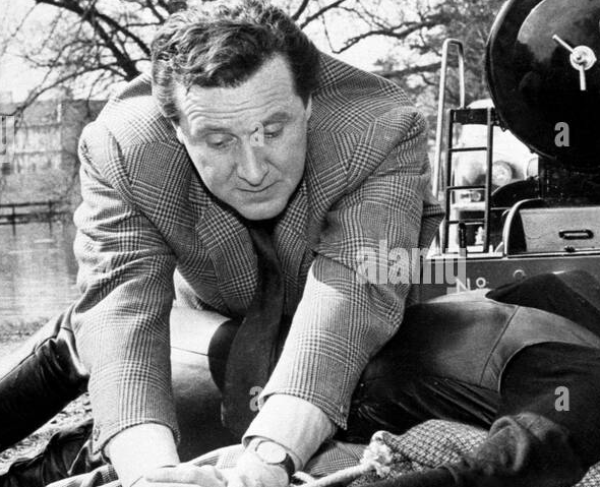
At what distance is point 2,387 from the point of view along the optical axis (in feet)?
11.0

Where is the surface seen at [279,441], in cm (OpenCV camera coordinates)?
(-4, 40, 266)

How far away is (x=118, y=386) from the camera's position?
2746mm

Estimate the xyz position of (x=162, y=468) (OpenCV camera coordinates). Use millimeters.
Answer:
(-240, 393, 2294)

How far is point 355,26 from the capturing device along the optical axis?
10461 mm

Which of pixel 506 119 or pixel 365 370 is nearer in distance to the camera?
pixel 365 370

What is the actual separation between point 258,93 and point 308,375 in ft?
1.98

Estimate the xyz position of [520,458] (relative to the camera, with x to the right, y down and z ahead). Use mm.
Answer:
(451, 440, 2641)

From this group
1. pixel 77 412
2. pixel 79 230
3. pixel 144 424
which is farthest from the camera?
pixel 77 412

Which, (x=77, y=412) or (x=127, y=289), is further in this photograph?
(x=77, y=412)

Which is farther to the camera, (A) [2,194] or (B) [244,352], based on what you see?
(A) [2,194]

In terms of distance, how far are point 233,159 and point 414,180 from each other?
0.49 metres

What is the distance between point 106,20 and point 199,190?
7.67m

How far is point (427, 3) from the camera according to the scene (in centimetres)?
1082

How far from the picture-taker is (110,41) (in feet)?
33.4

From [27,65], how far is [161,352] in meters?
6.95

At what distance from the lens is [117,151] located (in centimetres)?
300

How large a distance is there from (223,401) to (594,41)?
357 cm

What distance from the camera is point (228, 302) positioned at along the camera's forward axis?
3313 mm

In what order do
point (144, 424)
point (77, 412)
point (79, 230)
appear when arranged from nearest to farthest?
point (144, 424) < point (79, 230) < point (77, 412)

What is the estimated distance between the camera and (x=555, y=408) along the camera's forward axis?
8.87 feet

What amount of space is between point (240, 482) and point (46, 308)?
6.89 m

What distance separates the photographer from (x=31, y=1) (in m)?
10.4
